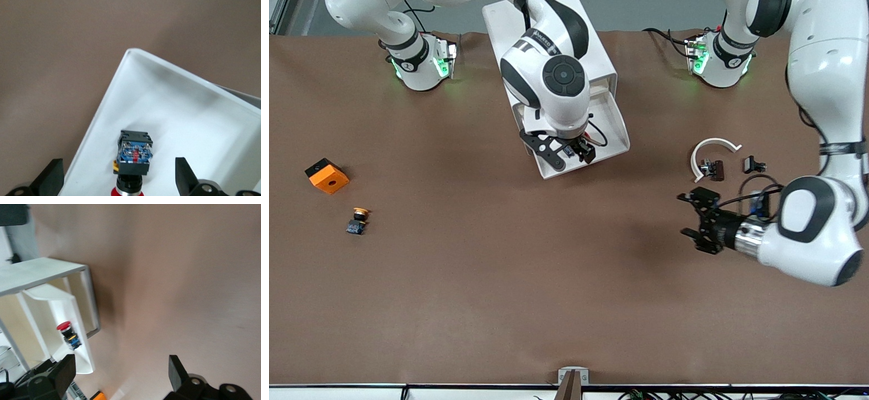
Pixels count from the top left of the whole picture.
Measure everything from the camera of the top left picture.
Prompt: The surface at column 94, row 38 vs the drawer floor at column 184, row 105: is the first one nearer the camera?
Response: No.

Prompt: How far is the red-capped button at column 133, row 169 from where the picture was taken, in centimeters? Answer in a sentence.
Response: The red-capped button at column 133, row 169 has a depth from the camera of 20.4 cm.

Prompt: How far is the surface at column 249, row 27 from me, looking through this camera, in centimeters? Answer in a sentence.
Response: The distance between the lens and the surface at column 249, row 27 is 35.6 cm.

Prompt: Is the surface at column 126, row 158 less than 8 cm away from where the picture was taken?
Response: No.

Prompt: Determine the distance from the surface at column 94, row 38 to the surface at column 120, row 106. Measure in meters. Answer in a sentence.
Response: The distance separating the surface at column 94, row 38 and the surface at column 120, row 106 is roughly 0.171 m.

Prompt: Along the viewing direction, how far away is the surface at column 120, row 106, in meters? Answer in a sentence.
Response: Along the camera's viewing axis, the surface at column 120, row 106 is 0.215 m out.

